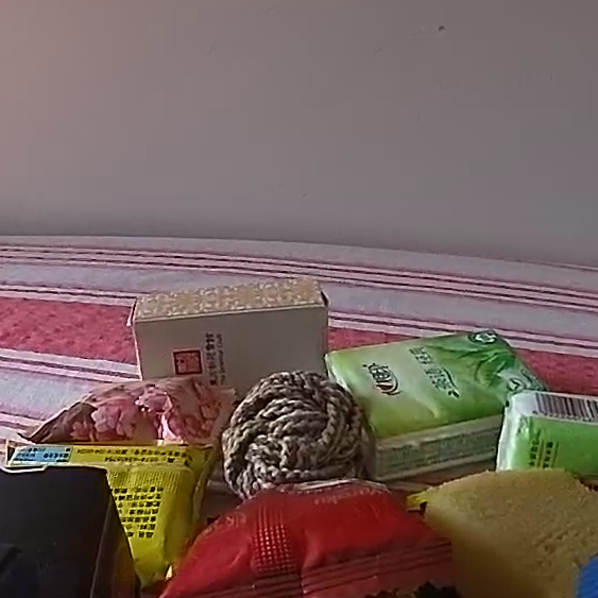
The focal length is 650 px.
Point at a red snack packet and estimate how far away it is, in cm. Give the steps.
Position in the image: (296, 550)
Opposite edges: (175, 571), (429, 527)
Span in the image = √((429 - 175)² + (571 - 527)²) = 258 px
True span ≈ 5.2 cm
Depth = focal length × true span / span in the image = 650 × 5.2 / 258 = 13.1 cm
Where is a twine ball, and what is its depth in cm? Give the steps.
Position in the image: (296, 426)
Opposite edges: (222, 442), (365, 416)
Span in the image = √((365 - 222)² + (442 - 416)²) = 145 px
True span ≈ 4.8 cm
Depth = focal length × true span / span in the image = 650 × 4.8 / 145 = 21.5 cm
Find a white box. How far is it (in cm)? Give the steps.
Position in the image: (232, 335)
Opposite edges: (136, 349), (326, 330)
Span in the image = √((326 - 136)² + (349 - 330)²) = 191 px
True span ≈ 7.7 cm
Depth = focal length × true span / span in the image = 650 × 7.7 / 191 = 26.2 cm
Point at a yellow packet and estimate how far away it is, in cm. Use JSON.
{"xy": [154, 478], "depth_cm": 20.2}
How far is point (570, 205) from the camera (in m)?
0.369
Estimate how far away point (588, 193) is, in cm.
36.3
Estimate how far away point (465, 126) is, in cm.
35.9
